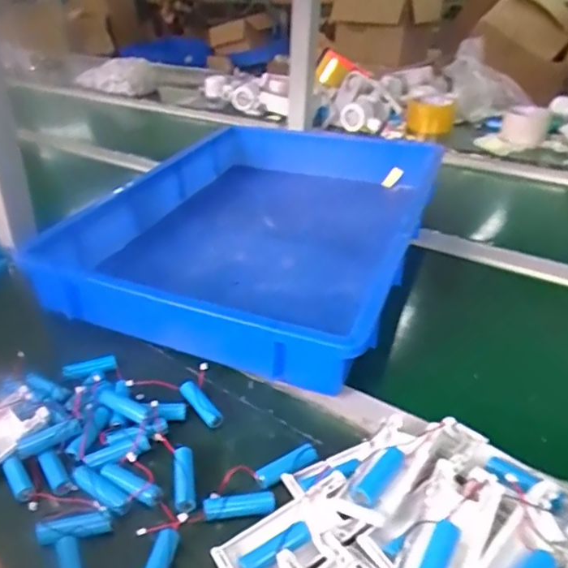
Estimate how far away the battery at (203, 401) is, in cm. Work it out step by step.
Edge pixels: (182, 383), (219, 425)
Real span ~ 4.9 cm
Span in pixels = sqrt((219 - 182)**2 + (425 - 383)**2) = 56 px
Focal length ~ 540 px
Distance from the camera = focal length * real span / span in pixels = 540 * 4.9 / 56 = 47.2 cm
